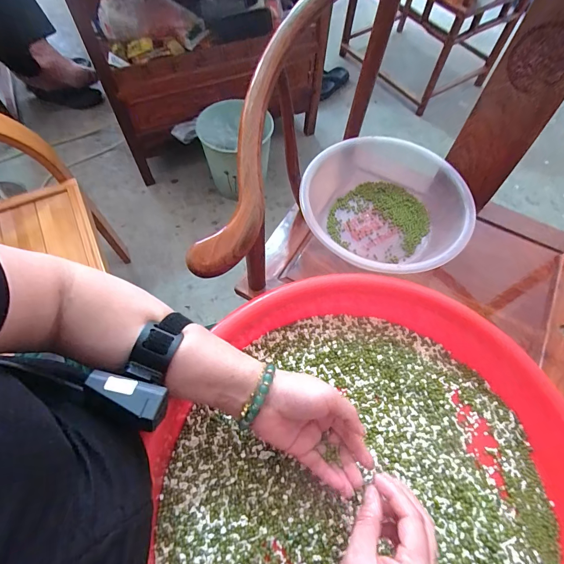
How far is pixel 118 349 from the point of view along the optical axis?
1.018ft

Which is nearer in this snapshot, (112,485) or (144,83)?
(112,485)

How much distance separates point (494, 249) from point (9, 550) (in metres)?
0.767

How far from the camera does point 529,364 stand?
0.453 m

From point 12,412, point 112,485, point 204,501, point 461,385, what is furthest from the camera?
point 461,385

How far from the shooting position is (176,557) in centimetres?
34.2

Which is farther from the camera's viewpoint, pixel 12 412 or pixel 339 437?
pixel 339 437

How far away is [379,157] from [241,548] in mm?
684

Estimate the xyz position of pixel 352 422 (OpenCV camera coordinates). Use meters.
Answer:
(0.070, 0.140, 0.344)

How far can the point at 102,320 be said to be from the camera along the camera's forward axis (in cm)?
30.4

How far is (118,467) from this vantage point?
0.920ft

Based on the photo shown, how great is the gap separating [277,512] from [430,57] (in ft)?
5.487

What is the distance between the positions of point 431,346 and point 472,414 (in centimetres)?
10.0

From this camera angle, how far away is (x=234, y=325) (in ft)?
1.334

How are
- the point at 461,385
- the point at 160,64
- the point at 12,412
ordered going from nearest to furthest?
1. the point at 12,412
2. the point at 461,385
3. the point at 160,64

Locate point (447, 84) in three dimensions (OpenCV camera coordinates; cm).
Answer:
(62.1, -74.3, 129.5)

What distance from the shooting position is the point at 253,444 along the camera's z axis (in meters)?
0.389

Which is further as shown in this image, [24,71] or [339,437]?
[24,71]

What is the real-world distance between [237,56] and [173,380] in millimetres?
962

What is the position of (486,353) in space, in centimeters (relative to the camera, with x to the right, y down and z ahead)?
(28.2, 9.9, 47.4)

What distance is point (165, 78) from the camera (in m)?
0.957

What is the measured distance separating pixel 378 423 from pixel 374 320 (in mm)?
139

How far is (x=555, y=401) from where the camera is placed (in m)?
0.444
